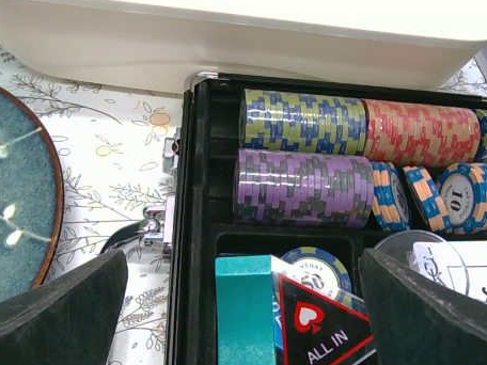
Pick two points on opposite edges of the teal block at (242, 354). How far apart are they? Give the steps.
Real span ≈ 2.4 cm
Endpoints: (218, 355), (274, 353)
Span in pixels = √((274 - 218)² + (355 - 353)²) = 56 px
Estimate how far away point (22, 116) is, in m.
0.22
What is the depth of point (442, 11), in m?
0.23
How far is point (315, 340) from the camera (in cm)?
18.8
